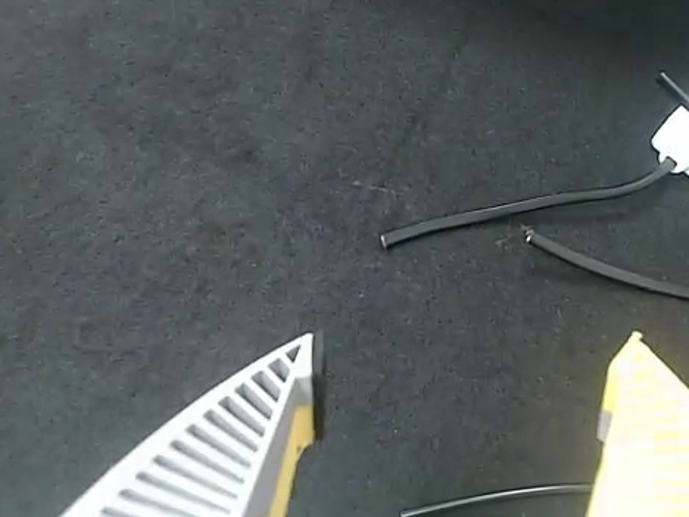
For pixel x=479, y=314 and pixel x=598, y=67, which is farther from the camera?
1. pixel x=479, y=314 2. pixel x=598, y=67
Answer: 2
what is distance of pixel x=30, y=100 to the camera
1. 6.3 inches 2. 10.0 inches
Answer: 2
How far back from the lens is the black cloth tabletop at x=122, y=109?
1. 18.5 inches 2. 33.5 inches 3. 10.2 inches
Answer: 3
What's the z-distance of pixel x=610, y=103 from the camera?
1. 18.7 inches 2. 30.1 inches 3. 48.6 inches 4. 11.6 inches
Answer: 4
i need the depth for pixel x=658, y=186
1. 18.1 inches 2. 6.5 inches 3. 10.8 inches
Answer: 3
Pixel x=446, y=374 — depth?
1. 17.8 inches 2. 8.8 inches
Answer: 2
